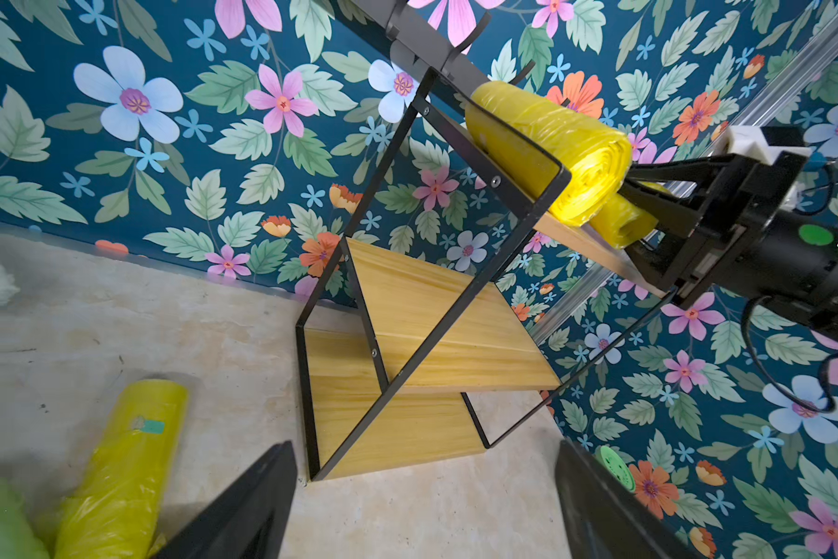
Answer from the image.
> fingertips to the yellow roll seen at column 110, row 515, full move in tool frame pls
[1] right: 222 mm, up: 143 mm, forward: 61 mm [2] right: 222 mm, down: 143 mm, forward: 61 mm [3] left: 222 mm, up: 143 mm, forward: 61 mm [4] left: 222 mm, down: 143 mm, forward: 61 mm
4
